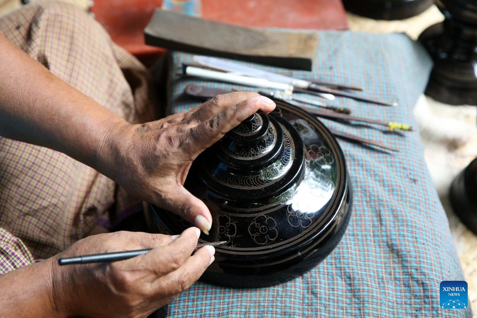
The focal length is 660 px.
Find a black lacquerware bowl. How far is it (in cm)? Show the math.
Position in the image: (269, 198)
Edges: (204, 280), (324, 126)
Size in the image = sqrt((324 - 204)^2 + (280 - 126)^2) = 195 px
Physical size ≈ 22.2 cm
Depth = focal length * physical size / size in the image = 660 * 22.2 / 195 = 75.1 cm
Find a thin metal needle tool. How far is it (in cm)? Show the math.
Position in the image: (117, 255)
Edges: (58, 262), (225, 242)
Size in the image = sqrt((225 - 58)^2 + (262 - 242)^2) = 168 px
Physical size ≈ 16.1 cm
Depth = focal length * physical size / size in the image = 660 * 16.1 / 168 = 63.3 cm
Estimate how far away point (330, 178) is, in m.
0.794
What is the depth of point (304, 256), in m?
0.756
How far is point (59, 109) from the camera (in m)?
0.789
